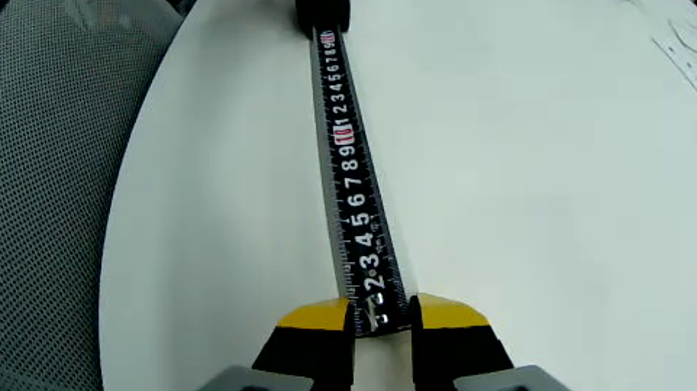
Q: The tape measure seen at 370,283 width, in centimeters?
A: 2.5 centimeters.
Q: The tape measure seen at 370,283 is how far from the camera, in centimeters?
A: 12.2 centimeters.
